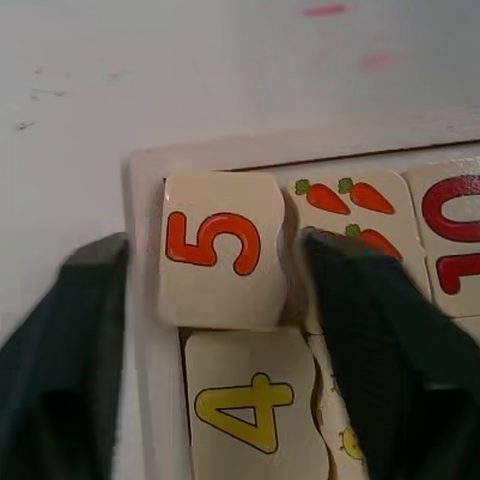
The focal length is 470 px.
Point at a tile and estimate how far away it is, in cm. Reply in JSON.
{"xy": [249, 377], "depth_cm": 10.5}
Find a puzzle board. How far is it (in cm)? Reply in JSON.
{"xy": [432, 188], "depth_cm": 11.0}
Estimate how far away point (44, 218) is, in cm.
12.0
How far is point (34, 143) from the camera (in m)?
0.125
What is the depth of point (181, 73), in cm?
12.7
